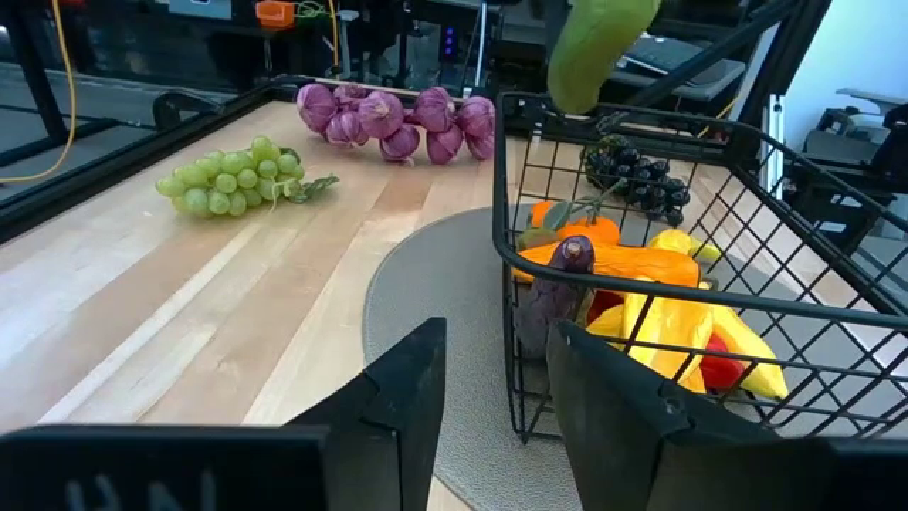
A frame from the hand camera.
Along the camera's viewing axis, the basket seen at (833, 332) is 35.6cm out.
To reach the basket seen at (833, 332), the hand has to go right.
